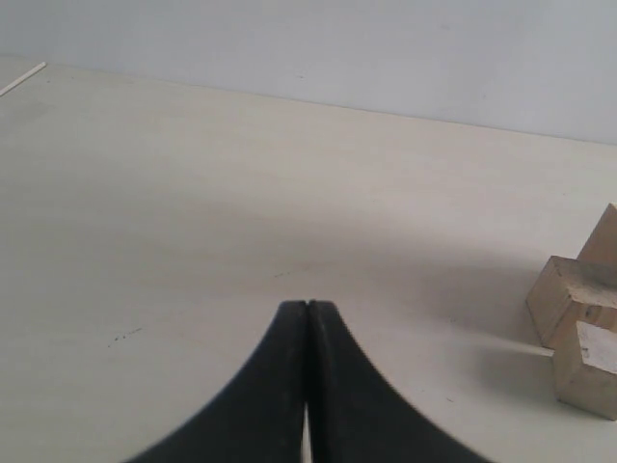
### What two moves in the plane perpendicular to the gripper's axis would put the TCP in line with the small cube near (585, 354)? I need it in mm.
173 to the right, 118 down

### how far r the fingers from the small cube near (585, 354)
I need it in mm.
257

